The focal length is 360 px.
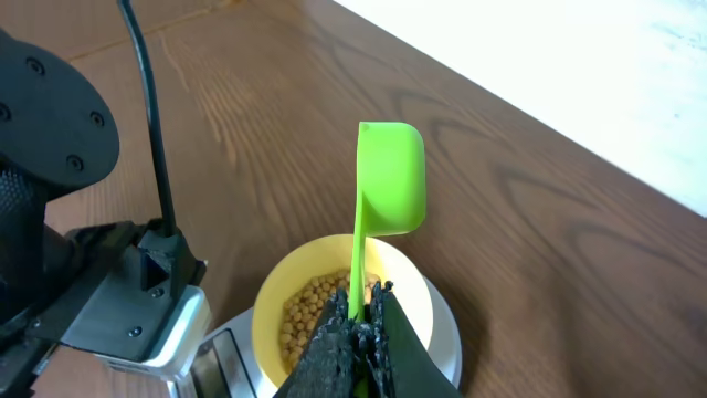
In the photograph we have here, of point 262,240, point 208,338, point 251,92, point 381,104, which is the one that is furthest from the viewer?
point 251,92

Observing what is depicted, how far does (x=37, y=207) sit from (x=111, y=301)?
58mm

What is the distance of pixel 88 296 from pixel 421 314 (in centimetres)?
18.5

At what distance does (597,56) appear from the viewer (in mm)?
357

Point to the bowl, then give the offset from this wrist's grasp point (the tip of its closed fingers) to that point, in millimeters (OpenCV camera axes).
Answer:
(268, 310), offset (-57, 45, 158)

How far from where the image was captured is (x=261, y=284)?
1.137ft

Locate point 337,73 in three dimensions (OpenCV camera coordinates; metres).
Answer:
(-0.020, -0.196, 0.569)

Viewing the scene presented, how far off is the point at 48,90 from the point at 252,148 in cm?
34.1

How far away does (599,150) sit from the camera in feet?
1.319

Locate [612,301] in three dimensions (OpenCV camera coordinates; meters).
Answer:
(0.222, 0.088, 0.300)

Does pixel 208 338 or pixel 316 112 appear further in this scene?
pixel 316 112

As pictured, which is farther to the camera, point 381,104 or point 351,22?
point 351,22

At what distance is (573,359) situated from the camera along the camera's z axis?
275mm

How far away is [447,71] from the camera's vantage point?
54.2cm

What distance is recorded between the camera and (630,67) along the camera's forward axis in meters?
0.336

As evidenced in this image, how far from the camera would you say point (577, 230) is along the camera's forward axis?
0.346 m

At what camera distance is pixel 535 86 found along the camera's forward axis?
1.430ft

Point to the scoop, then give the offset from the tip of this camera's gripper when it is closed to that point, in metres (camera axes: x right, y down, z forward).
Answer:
[389,176], offset (0.013, -0.041, 0.019)

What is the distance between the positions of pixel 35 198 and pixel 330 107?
41.1cm
